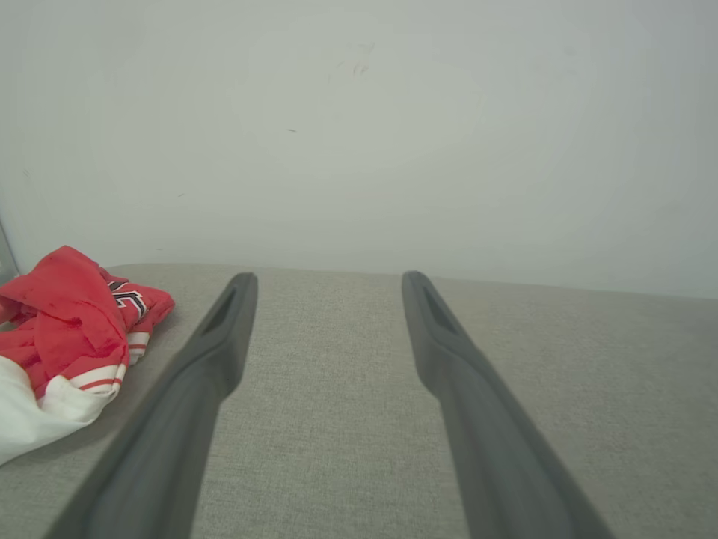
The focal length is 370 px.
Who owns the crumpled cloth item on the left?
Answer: The photo can't show who owns it, so I can't tell.
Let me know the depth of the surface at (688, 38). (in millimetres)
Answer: 507mm.
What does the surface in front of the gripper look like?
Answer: It is a plain grey surface that looks like woven fabric, with a pale wall behind it.
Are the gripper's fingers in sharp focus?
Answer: No, the gripper's fingers look soft and blurry.
